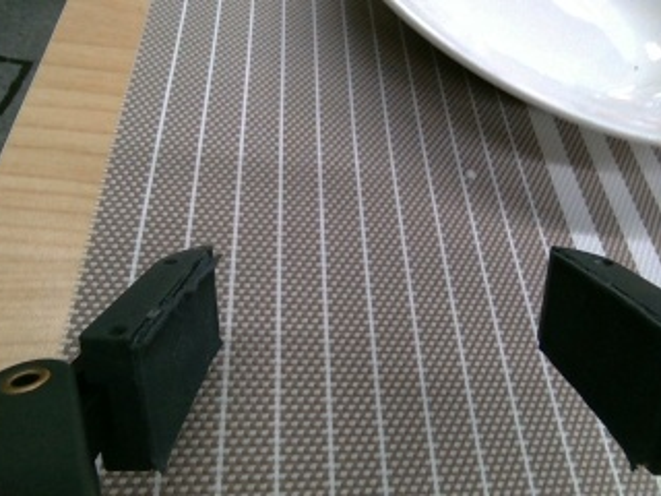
Tell me which of point x=496, y=474 and point x=279, y=203 sits nearer to the lens. point x=496, y=474
nearer the camera? the white deep plate at x=616, y=63 or point x=222, y=184 point x=222, y=184
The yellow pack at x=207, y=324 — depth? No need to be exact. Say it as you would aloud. not in the image
Distance of point x=533, y=368 relative to point x=149, y=246? No need to be exact. Say it as you would aloud. five inches
camera to the striped grey placemat at x=358, y=238 distance pls
No need to be exact. Say it as you would aloud. six inches
